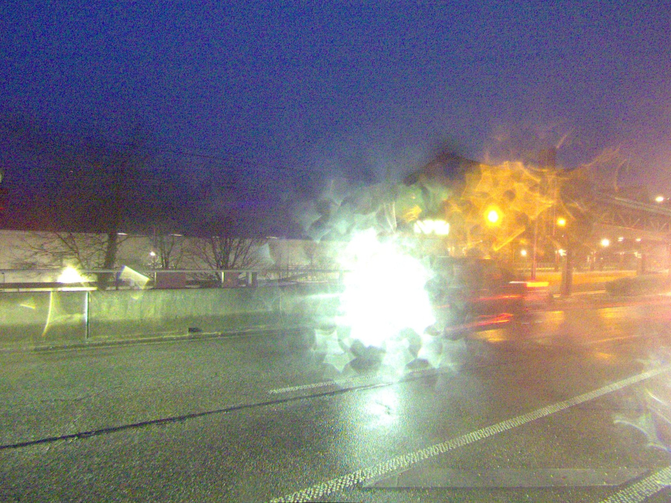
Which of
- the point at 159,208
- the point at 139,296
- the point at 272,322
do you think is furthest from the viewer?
the point at 159,208

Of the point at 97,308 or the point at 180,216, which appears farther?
the point at 180,216

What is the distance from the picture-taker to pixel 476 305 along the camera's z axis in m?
7.11

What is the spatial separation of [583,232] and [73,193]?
27300 millimetres

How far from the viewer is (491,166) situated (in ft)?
72.7

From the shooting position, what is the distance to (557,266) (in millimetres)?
19513

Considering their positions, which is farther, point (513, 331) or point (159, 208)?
point (159, 208)

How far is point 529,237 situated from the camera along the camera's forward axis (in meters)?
14.3

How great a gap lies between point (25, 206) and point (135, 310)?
2137cm

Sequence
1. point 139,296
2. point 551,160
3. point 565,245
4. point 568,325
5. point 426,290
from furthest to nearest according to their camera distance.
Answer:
point 565,245 > point 551,160 > point 568,325 > point 139,296 > point 426,290

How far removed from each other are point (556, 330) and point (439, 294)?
327 centimetres

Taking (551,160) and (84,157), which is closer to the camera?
(551,160)

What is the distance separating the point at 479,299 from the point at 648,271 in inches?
728

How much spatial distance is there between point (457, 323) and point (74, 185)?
24.9 meters

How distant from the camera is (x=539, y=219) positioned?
46.3 feet

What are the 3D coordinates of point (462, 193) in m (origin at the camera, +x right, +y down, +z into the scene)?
(7.11, -3.13, 23.56)

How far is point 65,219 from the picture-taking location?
25517 millimetres

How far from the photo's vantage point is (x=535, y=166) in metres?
14.1

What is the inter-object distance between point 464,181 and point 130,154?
22294 millimetres

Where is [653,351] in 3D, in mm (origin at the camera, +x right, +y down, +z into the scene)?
(5107, 1553, 6827)

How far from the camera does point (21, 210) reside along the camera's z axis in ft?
75.1

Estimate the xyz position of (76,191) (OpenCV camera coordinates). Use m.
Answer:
(-16.87, -3.73, 26.33)

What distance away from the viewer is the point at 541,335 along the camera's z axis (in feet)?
26.3
